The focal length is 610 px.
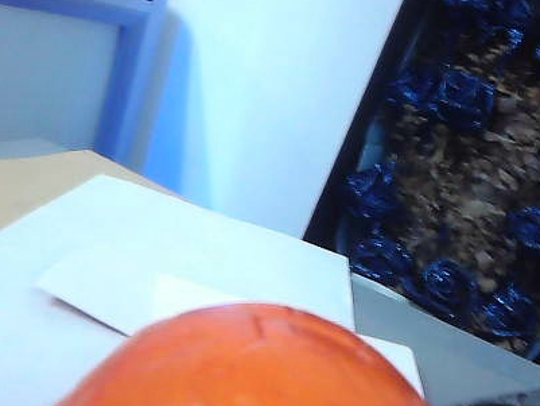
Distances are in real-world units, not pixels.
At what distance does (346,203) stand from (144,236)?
23.9 centimetres

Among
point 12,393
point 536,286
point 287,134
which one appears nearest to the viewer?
point 12,393

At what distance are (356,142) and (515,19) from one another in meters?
0.160

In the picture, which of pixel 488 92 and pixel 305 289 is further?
pixel 488 92

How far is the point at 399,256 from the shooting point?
47.8cm

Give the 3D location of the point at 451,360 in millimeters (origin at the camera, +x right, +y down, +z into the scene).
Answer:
(81, 71, 271)

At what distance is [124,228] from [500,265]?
0.967 feet

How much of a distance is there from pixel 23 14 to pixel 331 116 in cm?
30.9

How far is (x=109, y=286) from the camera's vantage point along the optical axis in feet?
0.765

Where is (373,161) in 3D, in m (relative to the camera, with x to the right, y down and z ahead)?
(0.086, -0.035, 0.503)

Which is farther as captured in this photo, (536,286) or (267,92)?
(267,92)

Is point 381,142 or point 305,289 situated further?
point 381,142

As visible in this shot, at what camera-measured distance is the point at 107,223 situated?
0.290m

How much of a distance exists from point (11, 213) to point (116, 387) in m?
0.209

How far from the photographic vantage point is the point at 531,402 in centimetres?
23.6

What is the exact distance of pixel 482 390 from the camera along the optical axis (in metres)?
0.253

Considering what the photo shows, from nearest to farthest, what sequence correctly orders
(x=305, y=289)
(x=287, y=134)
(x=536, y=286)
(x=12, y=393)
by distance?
(x=12, y=393) → (x=305, y=289) → (x=536, y=286) → (x=287, y=134)

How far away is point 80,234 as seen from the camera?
0.272m

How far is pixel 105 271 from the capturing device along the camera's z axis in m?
0.242

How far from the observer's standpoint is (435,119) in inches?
19.53

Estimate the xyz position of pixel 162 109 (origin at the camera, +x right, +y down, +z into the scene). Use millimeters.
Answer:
(-129, -112, 744)

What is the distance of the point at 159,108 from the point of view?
74.3 centimetres
